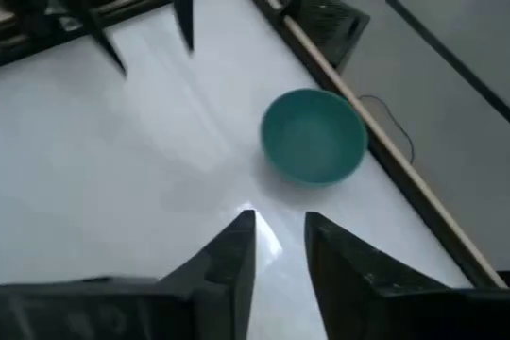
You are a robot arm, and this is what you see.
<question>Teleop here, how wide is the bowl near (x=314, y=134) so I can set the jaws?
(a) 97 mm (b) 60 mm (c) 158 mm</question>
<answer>c</answer>
